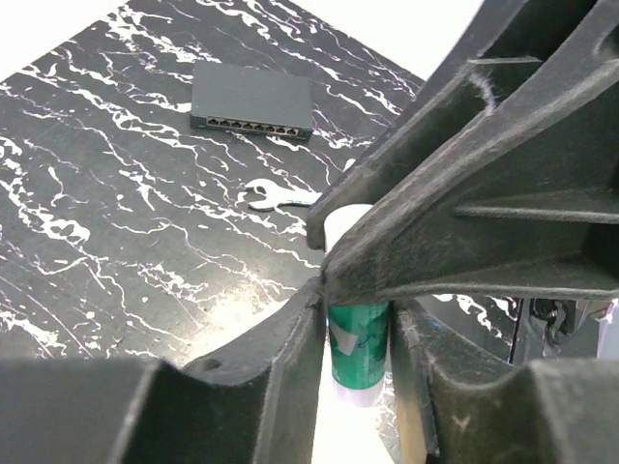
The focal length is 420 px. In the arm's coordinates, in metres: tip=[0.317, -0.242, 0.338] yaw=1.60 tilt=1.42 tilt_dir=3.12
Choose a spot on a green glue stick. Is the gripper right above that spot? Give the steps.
Green glue stick: pixel (356, 321)
Spot straight below the gripper: (355, 285)
Offset right in the image ~ -0.008 m
Offset up in the image ~ -0.021 m
Image right, in the arm's axes = (cos(yaw), sin(yaw)) = (cos(1.60), sin(1.60)) = (-0.029, 1.000)
Image up, in the arm's axes = (-sin(yaw), cos(yaw)) = (-1.000, -0.029)
Move = offset right * image right + offset up * image up = -0.008 * (-0.029, 1.000) + (-0.021) * (-1.000, -0.029) = (0.021, -0.007) m
Goal = tip + move = (0.317, -0.242) + (0.021, -0.007) = (0.338, -0.249) m
Length of the move = sqrt(0.021**2 + (-0.007)**2) = 0.022 m
Lined up (within 0.02 m)? 0.022 >= 0.02, so no
